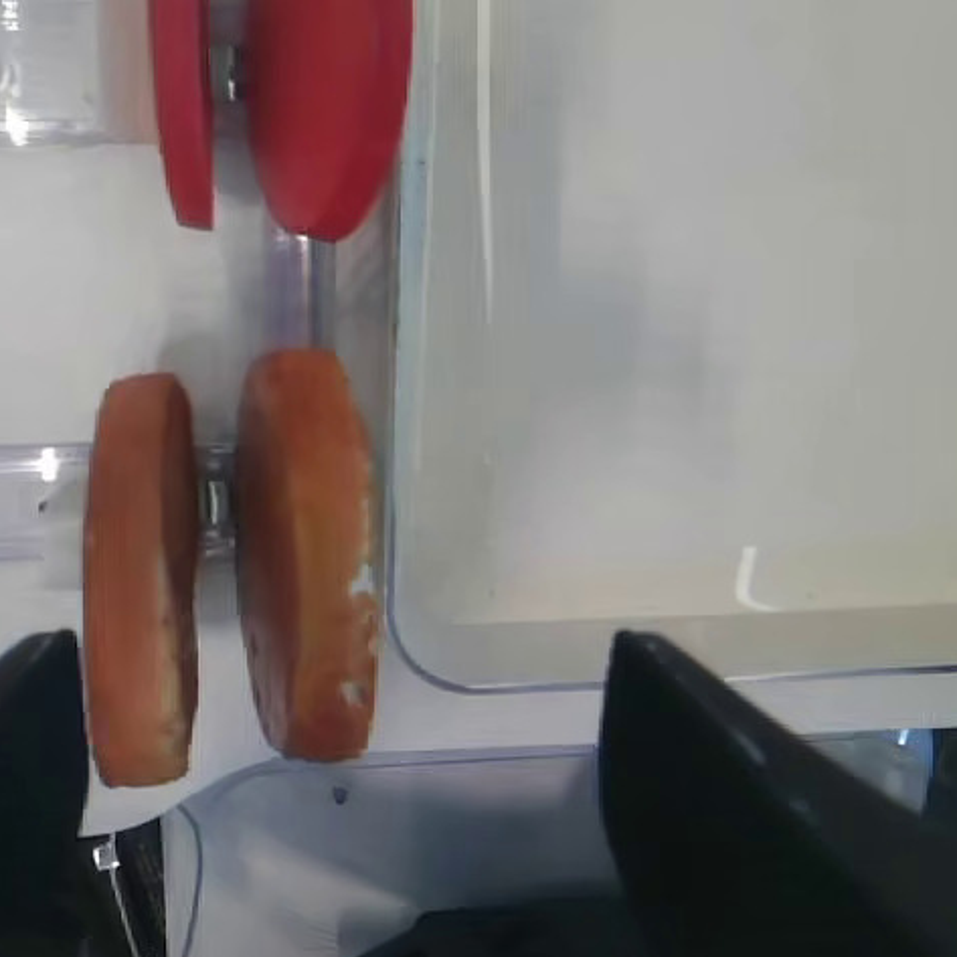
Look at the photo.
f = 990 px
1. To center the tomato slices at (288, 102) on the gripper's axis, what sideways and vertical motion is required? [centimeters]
Go 1.0 cm to the left and 6.0 cm up.
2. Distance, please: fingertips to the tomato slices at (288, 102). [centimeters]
13.4 cm in a straight line.
